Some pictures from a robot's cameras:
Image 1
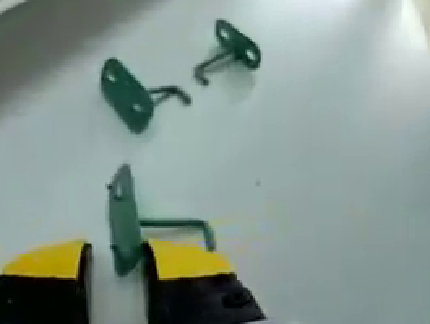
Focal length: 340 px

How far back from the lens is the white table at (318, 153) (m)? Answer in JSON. {"estimate_m": 0.200}
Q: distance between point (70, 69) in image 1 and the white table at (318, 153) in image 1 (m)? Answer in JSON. {"estimate_m": 0.156}
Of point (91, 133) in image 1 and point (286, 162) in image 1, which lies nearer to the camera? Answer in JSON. {"estimate": "point (91, 133) in image 1"}
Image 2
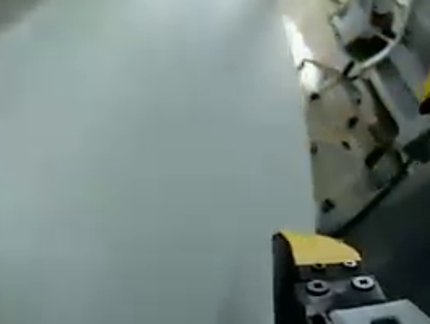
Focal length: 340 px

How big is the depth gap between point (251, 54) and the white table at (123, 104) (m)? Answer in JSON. {"estimate_m": 0.150}
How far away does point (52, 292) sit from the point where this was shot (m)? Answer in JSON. {"estimate_m": 0.147}
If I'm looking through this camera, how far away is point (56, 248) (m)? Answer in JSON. {"estimate_m": 0.160}
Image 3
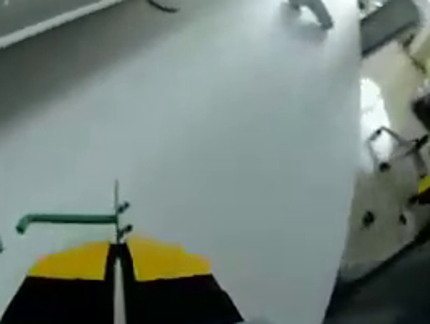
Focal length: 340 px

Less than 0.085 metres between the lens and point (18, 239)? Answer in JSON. {"estimate": false}
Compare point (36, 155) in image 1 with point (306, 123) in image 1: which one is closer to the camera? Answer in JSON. {"estimate": "point (36, 155) in image 1"}
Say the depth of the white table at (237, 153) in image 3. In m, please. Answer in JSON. {"estimate_m": 0.335}
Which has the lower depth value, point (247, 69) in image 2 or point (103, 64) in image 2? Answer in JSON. {"estimate": "point (103, 64) in image 2"}
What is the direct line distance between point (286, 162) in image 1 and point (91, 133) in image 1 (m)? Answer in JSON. {"estimate_m": 0.105}
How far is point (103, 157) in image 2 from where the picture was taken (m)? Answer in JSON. {"estimate_m": 0.209}
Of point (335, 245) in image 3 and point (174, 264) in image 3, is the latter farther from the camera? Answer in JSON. {"estimate": false}
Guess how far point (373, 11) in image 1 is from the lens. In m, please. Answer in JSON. {"estimate_m": 0.392}
